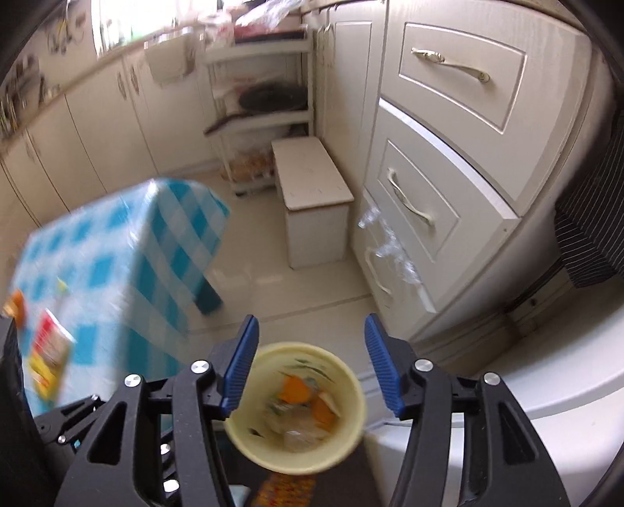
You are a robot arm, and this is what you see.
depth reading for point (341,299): 69.4 centimeters.
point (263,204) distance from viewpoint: 92.2 centimeters.
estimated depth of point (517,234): 19.1 centimeters.
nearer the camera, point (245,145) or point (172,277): Point (172,277).
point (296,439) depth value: 36.0 centimeters.
